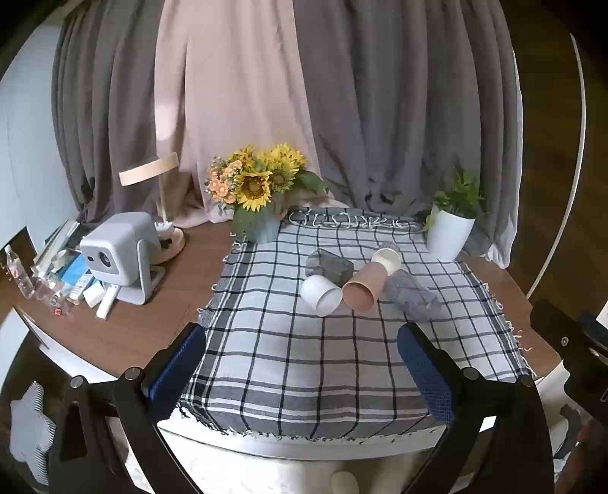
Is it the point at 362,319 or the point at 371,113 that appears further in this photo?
the point at 371,113

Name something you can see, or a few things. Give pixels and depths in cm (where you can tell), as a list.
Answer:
- patterned paper cup (386,258): 53.5 cm
- clear grey cup (412,296)
- projector (121,254): 37.1 cm
- white cup (320,295): 42.0 cm
- lamp (149,170): 45.4 cm
- sunflower vase (262,224): 62.8 cm

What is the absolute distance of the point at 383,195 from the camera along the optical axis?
28.11 inches

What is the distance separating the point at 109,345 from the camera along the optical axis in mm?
353

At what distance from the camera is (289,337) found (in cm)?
41.2

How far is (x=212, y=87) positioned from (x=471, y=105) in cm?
73.9

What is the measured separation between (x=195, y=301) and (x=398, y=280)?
44.4cm

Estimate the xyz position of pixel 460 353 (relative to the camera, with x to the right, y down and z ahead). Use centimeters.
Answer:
(31.6, 18.9, 35.6)

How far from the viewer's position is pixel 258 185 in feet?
1.651

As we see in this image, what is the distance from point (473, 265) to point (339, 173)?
0.531m

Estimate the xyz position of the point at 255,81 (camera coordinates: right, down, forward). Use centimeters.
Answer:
(-13.0, -49.8, 51.3)

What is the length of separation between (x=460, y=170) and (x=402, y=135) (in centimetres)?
21.2

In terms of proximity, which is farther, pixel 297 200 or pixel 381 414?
pixel 297 200

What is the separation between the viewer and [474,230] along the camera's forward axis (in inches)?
24.14

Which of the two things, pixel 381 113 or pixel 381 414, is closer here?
pixel 381 414

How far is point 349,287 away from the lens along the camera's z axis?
461mm

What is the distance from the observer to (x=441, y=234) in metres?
0.575

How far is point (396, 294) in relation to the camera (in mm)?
447
